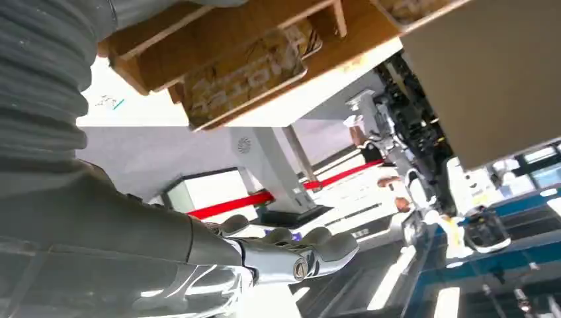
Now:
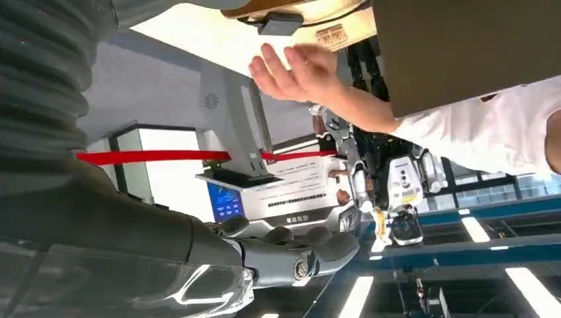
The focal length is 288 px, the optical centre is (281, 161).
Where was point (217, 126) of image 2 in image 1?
[255, 169]
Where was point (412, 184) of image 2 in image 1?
[479, 182]
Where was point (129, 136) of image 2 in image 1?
[178, 190]
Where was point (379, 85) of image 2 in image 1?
[413, 84]
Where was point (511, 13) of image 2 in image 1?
out of view
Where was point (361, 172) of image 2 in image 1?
[416, 181]
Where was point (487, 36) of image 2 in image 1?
out of view
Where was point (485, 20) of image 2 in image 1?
out of view
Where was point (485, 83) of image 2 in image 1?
out of view
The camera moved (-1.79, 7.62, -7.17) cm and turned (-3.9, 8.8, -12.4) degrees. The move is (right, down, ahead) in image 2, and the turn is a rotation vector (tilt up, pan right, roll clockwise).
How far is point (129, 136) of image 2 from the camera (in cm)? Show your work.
Same point in image 1: (178, 190)
Lens distortion: small
Without the rotation = (178, 190) rotated by (3.9, -8.8, 12.4) degrees = (123, 142)
Parallax in x = 123 - 129 = -6 px, too small to triangulate
Depth by eye ~ 337.7 cm
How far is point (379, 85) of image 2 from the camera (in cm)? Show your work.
Same point in image 1: (413, 84)
Lens distortion: small
Without the rotation = (413, 84) rotated by (3.9, -8.8, 12.4) degrees = (379, 92)
Parallax in y = 92 - 85 = 7 px, too small to triangulate
Depth by eye ~ 225.7 cm
